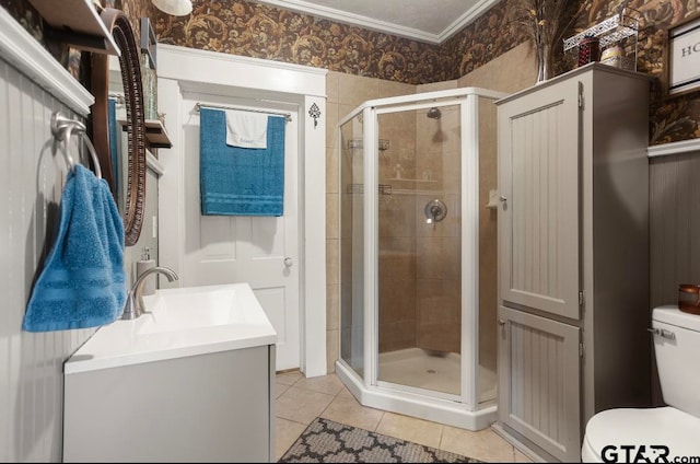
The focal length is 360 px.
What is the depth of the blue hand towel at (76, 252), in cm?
63.4
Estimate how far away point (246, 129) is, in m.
2.318
